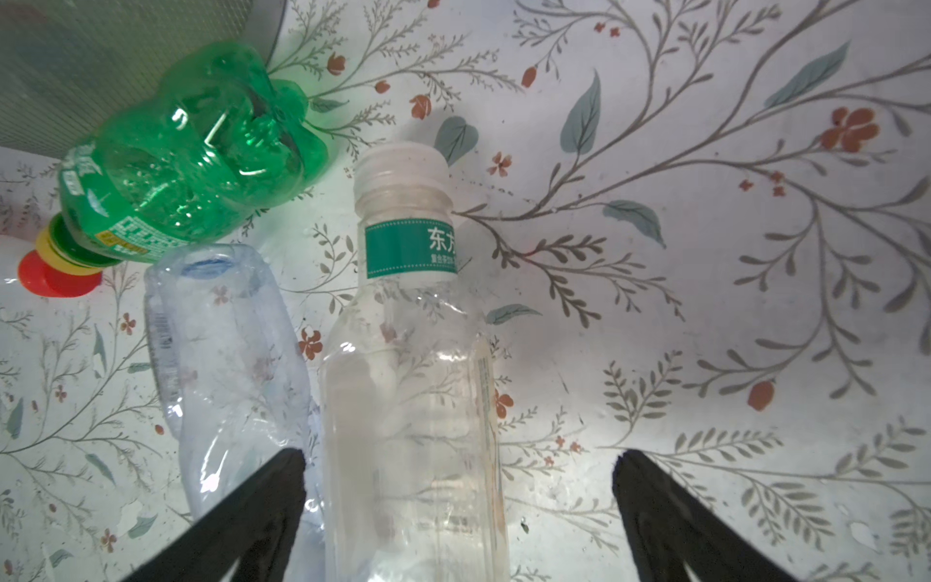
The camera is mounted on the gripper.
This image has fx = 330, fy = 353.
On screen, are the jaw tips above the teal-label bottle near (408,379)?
No.
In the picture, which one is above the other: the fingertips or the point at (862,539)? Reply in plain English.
The fingertips appear above the point at (862,539) in the picture.
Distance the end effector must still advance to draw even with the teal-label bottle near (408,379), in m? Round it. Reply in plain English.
The approach-axis offset between the TCP and the teal-label bottle near (408,379) is 0.02 m.
